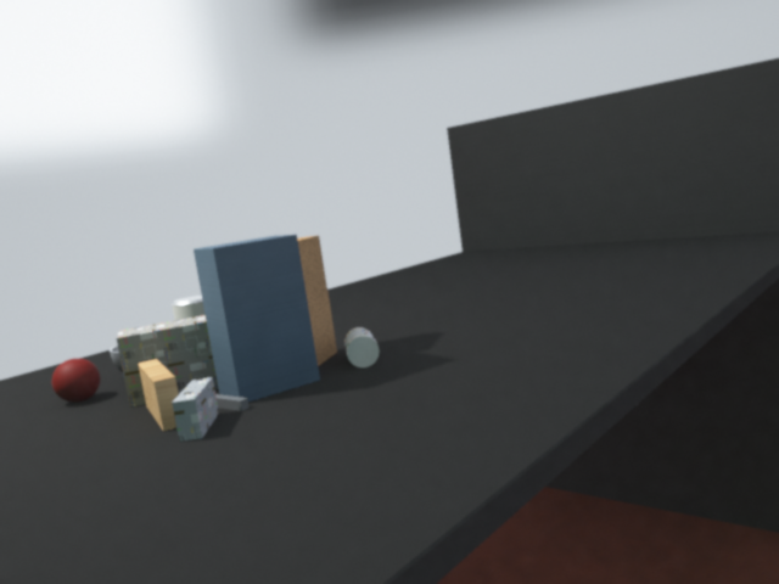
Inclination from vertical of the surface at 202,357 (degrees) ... 0 deg
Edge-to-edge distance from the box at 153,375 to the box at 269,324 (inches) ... 2.7 in
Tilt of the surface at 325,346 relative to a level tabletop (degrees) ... 90 deg
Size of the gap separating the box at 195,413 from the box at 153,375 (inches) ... 0.4 in
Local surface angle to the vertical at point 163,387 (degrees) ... 1 deg
